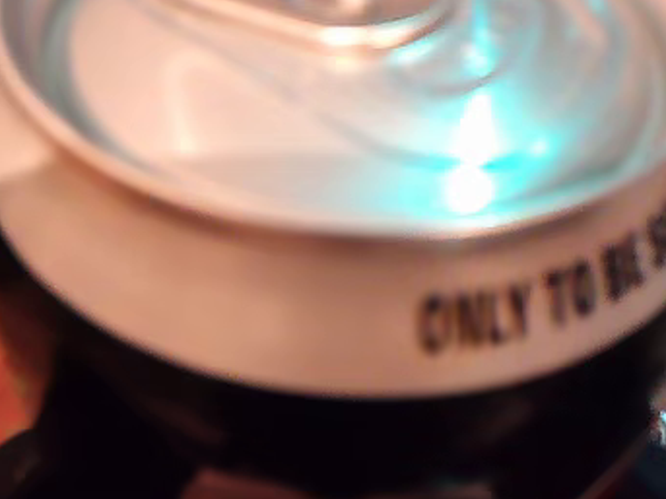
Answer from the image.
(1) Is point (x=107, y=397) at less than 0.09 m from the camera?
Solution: Yes
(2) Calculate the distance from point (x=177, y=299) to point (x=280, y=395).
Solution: About 0.008 m
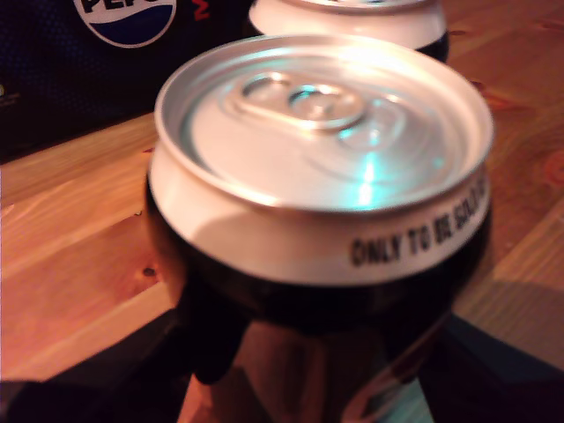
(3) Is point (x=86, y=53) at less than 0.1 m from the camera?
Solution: No
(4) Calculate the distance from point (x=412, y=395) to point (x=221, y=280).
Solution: About 0.122 m
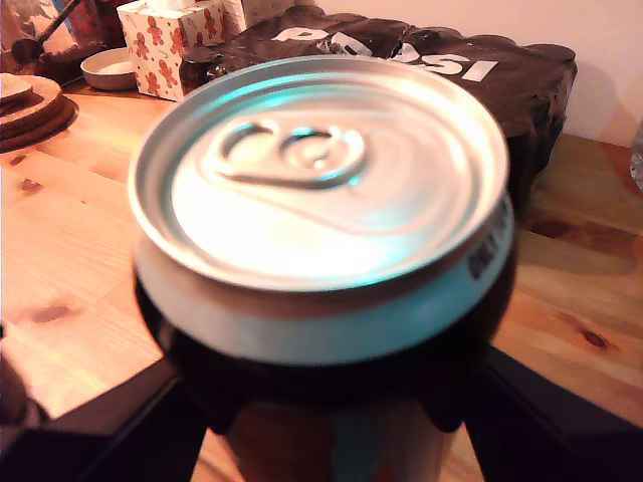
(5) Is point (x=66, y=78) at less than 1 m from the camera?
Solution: Yes
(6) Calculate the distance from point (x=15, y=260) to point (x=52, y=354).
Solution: About 0.135 m
